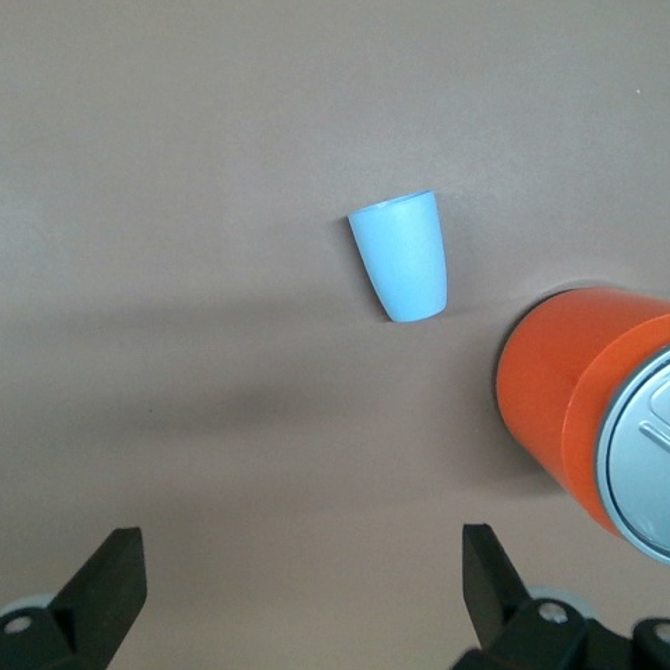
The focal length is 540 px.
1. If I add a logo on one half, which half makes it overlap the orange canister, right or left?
Right
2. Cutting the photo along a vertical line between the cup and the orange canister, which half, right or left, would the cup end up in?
Left
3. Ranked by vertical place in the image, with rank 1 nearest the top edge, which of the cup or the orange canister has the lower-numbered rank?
The cup
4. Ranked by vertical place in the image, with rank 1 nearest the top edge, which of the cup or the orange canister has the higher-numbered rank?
The orange canister
